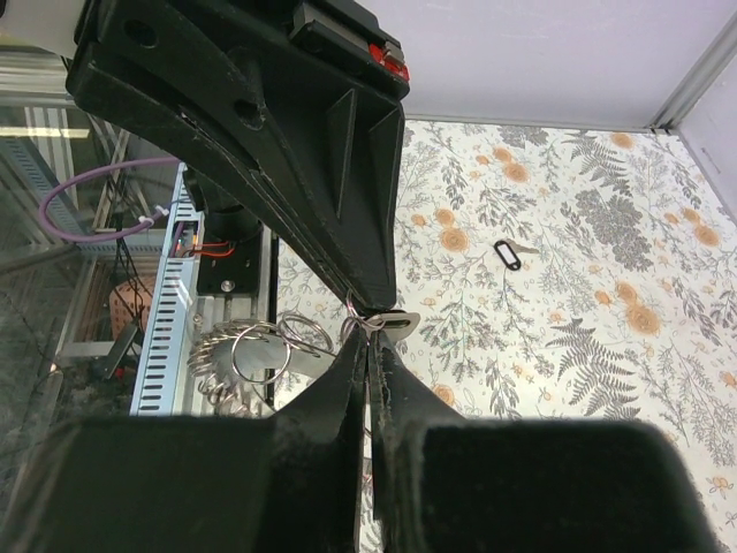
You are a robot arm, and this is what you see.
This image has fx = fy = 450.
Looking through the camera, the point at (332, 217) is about 0.153 m away.
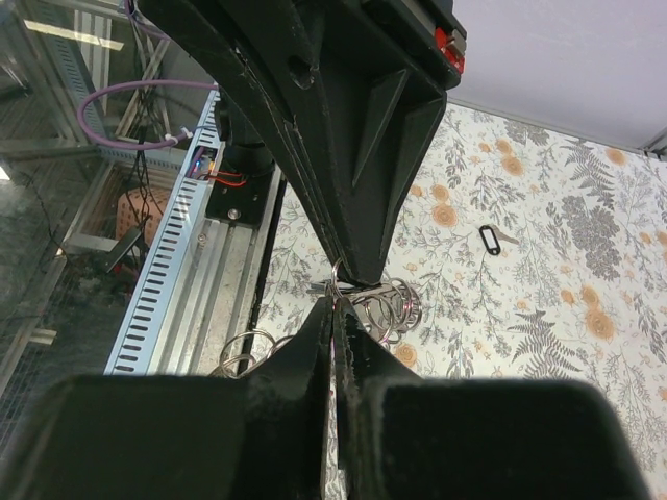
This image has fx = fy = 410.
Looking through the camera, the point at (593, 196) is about 0.686 m away.
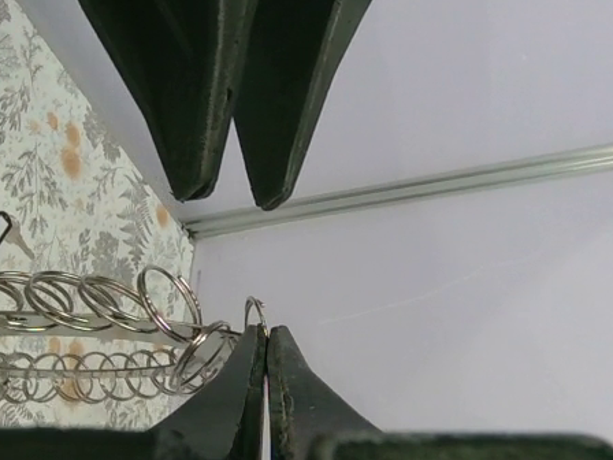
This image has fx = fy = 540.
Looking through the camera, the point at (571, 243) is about 0.834 m away.
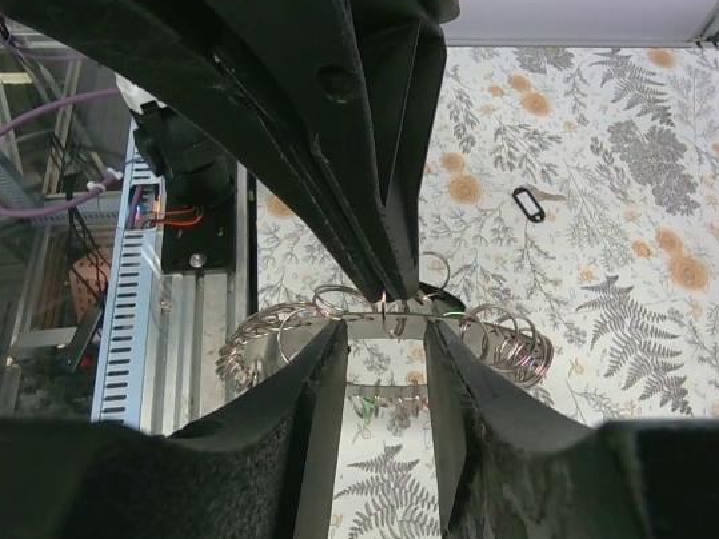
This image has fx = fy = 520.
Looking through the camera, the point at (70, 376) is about 0.468 m away.
